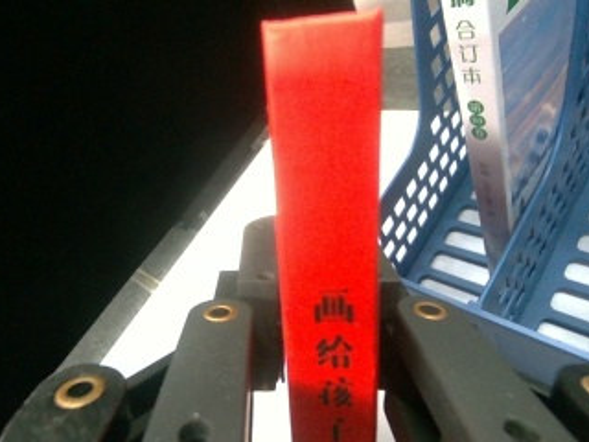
- Camera-to-point at (223, 212) range? Use inches. Format: JSON
- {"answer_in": 18.9}
- Camera-to-point at (277, 345) range? Use inches. Format: JSON
- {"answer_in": 3.1}
- Camera-to-point at (177, 288) range? Use inches. Format: JSON
- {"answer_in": 17.2}
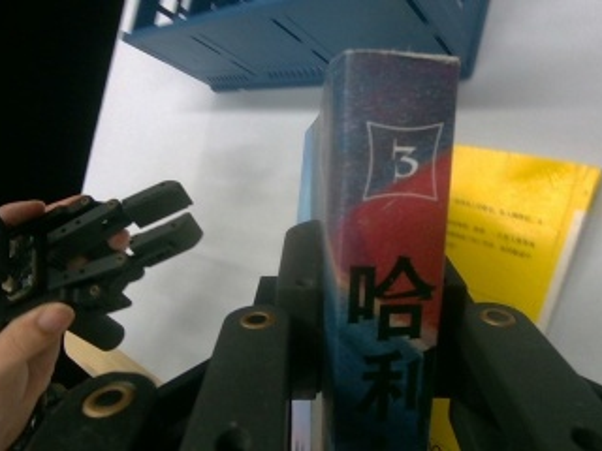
- Camera-to-point at (25, 230) range? Use inches. Format: JSON
- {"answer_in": 10.6}
- Camera-to-point at (164, 363) range? Use inches. Format: JSON
- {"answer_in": 15.1}
- Camera-to-point at (196, 87) range? Use inches. Format: JSON
- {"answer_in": 16.6}
